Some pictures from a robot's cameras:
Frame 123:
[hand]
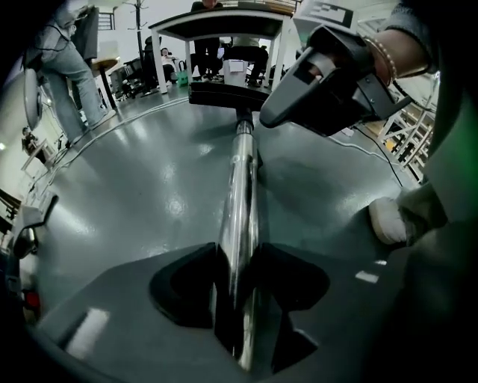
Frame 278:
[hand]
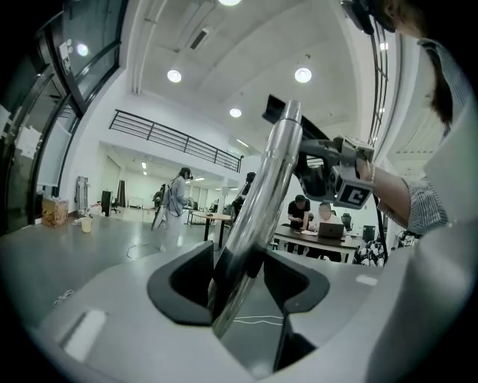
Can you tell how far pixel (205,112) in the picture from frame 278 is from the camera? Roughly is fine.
Around 191 in.
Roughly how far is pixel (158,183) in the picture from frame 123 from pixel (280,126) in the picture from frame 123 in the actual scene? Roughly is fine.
Around 13 in.
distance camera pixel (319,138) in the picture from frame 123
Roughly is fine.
Around 11 in.
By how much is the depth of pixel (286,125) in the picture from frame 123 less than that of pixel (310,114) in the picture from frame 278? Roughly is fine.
158 in.
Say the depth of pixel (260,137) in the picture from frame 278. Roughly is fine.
Around 265 in.
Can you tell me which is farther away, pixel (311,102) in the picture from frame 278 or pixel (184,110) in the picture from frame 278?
Pixel (184,110) in the picture from frame 278.
